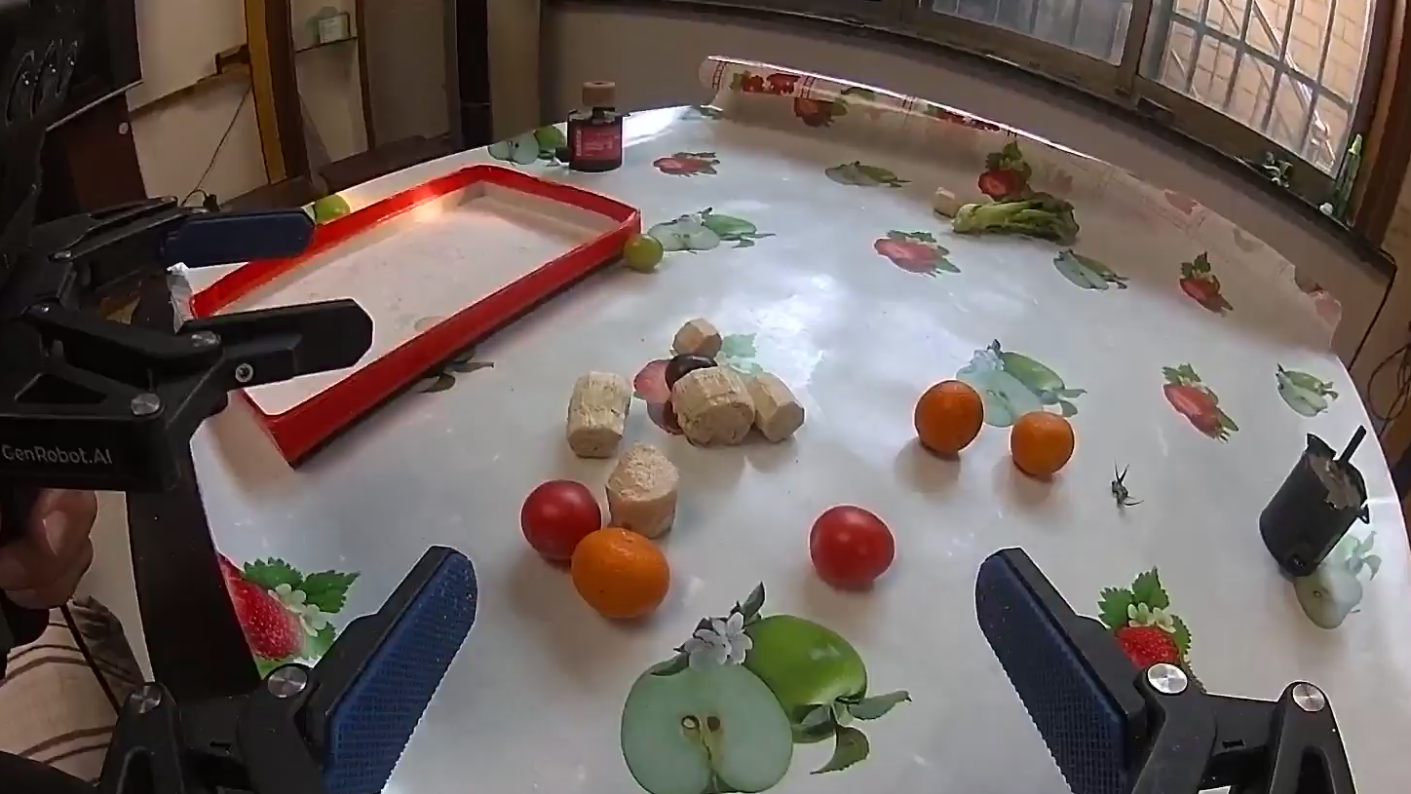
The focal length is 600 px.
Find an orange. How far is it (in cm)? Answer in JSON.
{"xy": [619, 571], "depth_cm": 20.0}
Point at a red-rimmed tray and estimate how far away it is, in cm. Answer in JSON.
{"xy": [456, 254], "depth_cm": 41.6}
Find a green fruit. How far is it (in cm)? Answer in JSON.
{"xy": [700, 734], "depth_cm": 17.8}
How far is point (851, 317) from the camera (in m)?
0.389
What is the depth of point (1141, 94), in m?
1.014
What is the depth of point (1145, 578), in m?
0.230
